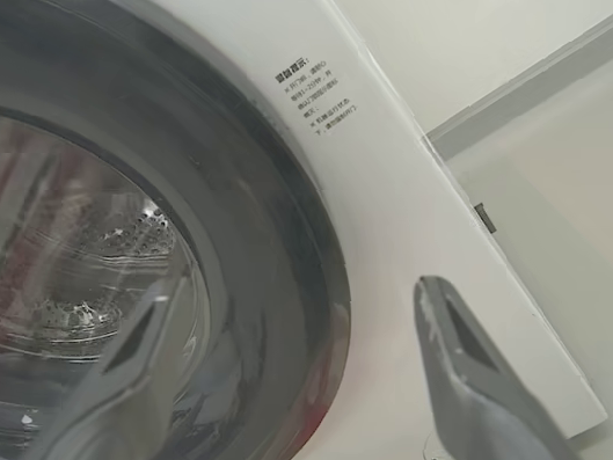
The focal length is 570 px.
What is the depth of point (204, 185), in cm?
35.9
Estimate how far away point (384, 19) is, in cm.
84.3
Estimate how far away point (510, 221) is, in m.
0.874
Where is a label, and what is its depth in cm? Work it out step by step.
Location: (307, 81)
Endpoints: (293, 62), (339, 123)
Apparent size = sqrt((339 - 293)^2 + (123 - 62)^2) = 76 px
Physical size: about 4.6 cm
Distance = focal length * physical size / apparent size = 570 * 4.6 / 76 = 34.5 cm
